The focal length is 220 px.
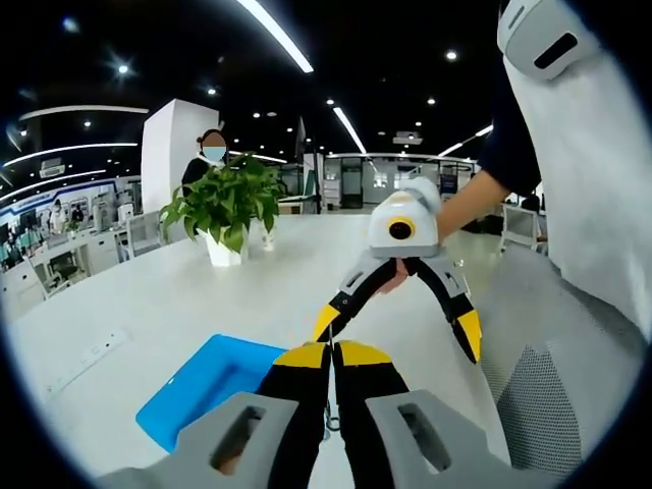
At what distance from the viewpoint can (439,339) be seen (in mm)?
281

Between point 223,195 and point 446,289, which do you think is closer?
point 446,289

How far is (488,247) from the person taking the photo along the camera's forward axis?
137.20 inches

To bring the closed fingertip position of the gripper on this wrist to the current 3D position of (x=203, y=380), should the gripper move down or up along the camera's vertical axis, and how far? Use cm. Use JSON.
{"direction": "down", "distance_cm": 10.1}

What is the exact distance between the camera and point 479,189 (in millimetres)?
264

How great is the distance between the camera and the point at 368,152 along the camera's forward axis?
530.3 cm

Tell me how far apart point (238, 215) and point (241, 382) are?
43.8 cm

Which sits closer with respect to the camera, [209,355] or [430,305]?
[209,355]

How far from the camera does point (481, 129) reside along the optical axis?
12.010ft

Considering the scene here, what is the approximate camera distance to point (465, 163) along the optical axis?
4993mm

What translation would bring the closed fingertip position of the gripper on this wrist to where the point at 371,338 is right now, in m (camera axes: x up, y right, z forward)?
(-0.085, 0.060, 0.188)

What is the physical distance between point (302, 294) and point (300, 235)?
1.948 feet

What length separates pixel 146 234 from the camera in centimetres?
178.5

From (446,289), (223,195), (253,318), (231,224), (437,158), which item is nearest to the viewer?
(446,289)

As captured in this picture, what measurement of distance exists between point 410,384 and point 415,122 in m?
5.260

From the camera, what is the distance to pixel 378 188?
5.513 m

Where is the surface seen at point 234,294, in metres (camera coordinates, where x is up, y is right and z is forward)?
(-0.112, -0.213, 0.440)

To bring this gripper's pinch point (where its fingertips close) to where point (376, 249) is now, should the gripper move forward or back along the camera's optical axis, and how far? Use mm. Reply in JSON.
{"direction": "forward", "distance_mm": 117}

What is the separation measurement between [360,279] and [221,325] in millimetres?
263

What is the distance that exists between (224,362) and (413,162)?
5998 millimetres

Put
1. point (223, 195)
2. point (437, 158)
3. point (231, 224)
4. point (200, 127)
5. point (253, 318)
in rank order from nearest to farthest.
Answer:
point (253, 318), point (223, 195), point (231, 224), point (200, 127), point (437, 158)

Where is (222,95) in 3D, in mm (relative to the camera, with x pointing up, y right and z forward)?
(2538, -1823, 2654)

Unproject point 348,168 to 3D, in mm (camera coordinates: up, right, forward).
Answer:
(2013, 495, 5419)

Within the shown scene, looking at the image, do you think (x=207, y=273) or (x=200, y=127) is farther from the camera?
(x=200, y=127)

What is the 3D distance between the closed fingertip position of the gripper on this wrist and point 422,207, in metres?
0.155

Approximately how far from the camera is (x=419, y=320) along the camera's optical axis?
0.340 metres

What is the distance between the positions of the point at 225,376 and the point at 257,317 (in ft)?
0.499
